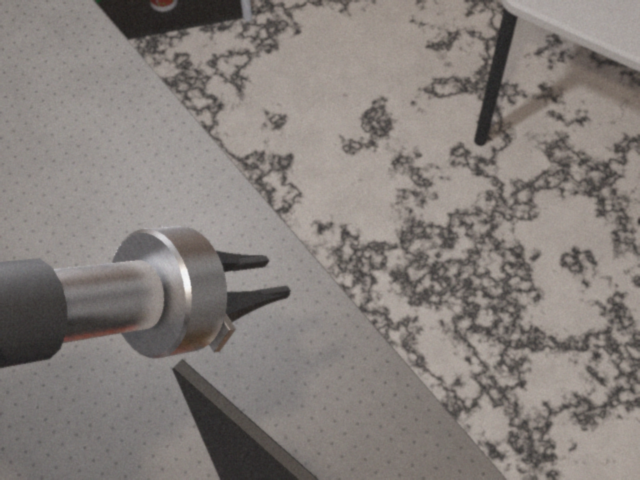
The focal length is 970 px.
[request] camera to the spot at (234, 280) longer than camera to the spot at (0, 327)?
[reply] yes
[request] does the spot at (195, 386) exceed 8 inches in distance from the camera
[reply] yes
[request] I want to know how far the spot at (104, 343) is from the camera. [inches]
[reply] around 40.7 inches
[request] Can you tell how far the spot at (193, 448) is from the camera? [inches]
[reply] around 38.6 inches
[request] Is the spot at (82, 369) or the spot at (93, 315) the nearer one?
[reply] the spot at (93, 315)
